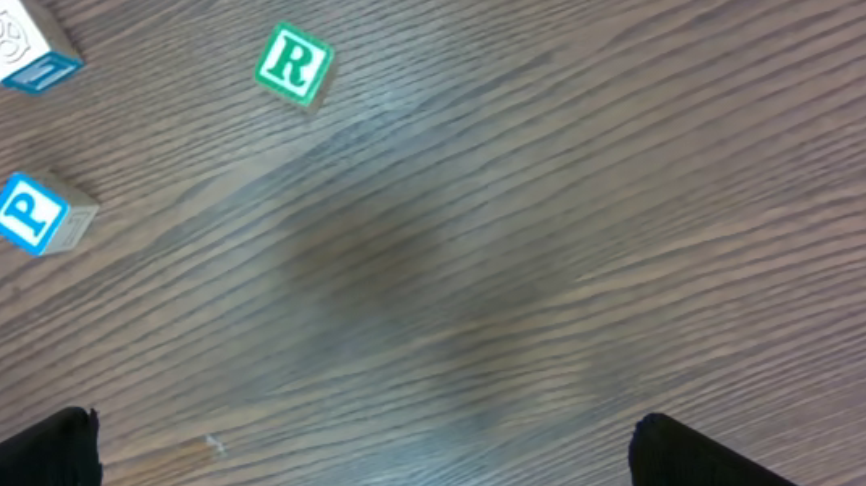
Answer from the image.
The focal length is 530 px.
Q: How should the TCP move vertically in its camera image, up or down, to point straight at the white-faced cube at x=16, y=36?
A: Up
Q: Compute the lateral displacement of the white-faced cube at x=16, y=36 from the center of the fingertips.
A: 16.3 centimeters to the left
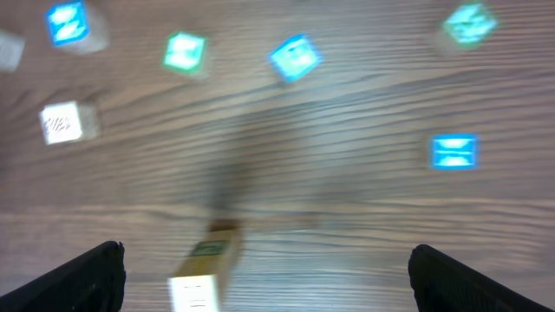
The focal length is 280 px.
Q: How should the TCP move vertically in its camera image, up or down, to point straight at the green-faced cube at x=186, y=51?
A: Up
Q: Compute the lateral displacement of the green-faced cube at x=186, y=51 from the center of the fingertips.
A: 7.6 centimeters to the left
